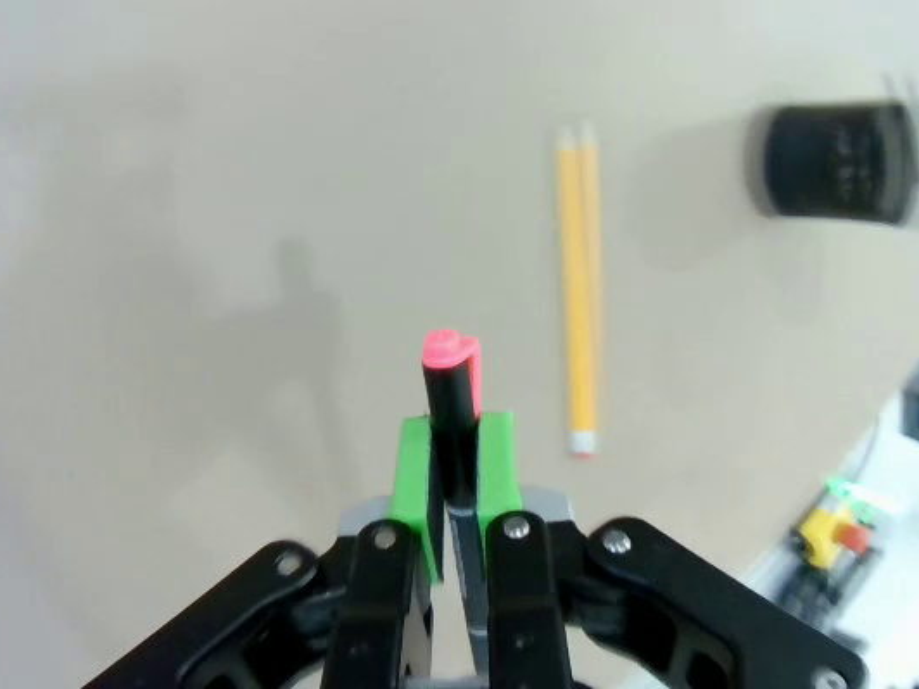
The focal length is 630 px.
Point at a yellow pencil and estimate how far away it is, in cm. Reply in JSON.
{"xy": [567, 158], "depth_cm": 31.2}
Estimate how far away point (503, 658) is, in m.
0.077
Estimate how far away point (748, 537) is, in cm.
44.8
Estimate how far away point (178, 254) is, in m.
0.233
